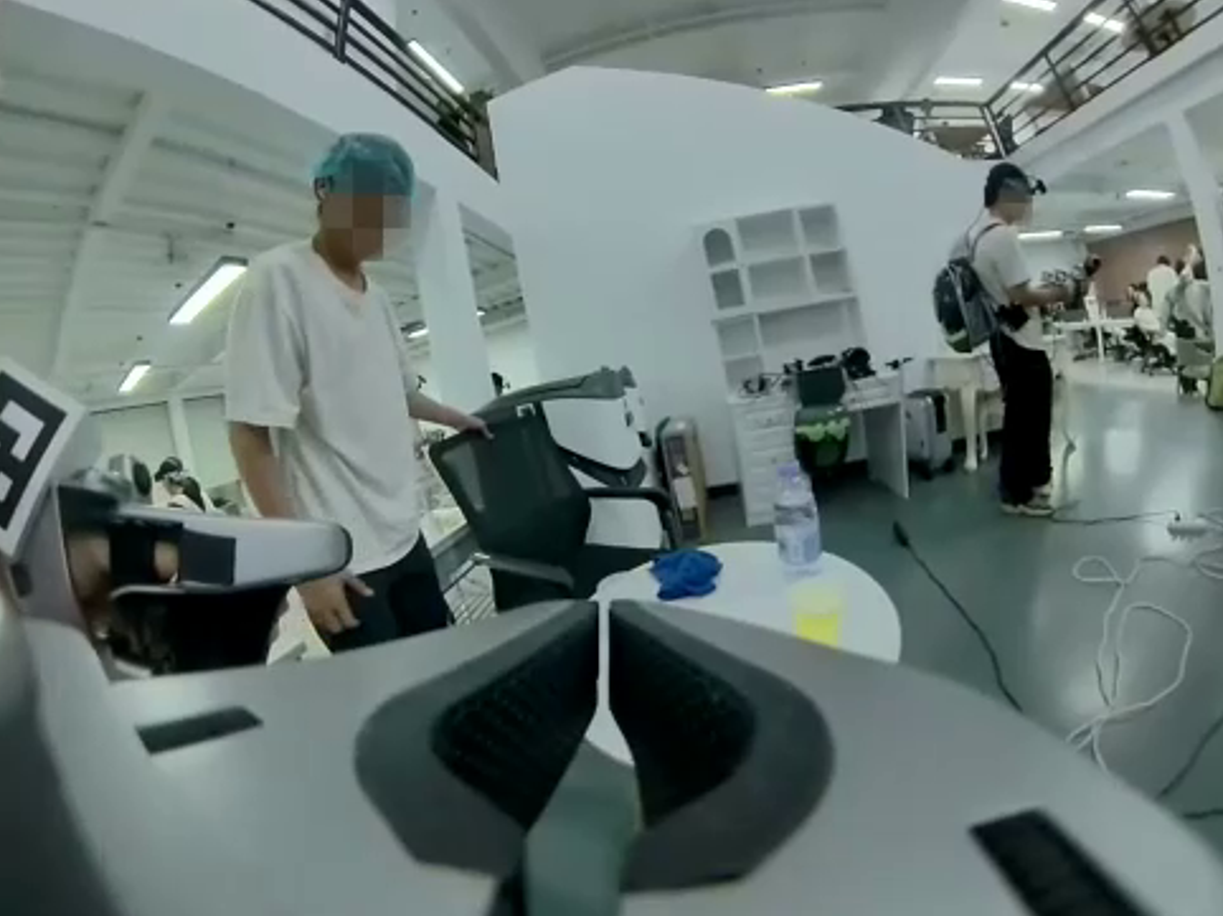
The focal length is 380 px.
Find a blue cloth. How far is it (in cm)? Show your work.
Pixel: (681, 572)
Endpoints: (659, 578), (722, 567)
Span in the image = sqrt((722 - 659)**2 + (578 - 567)**2) = 64 px
True span ~ 10.9 cm
Distance = focal length * true span / span in the image = 380 * 10.9 / 64 = 64.7 cm
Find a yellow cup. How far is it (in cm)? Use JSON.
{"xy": [818, 600], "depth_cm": 39.1}
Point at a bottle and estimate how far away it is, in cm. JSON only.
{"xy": [795, 496], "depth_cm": 53.4}
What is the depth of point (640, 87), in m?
2.386
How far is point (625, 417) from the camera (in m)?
1.596
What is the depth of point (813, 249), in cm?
217.0
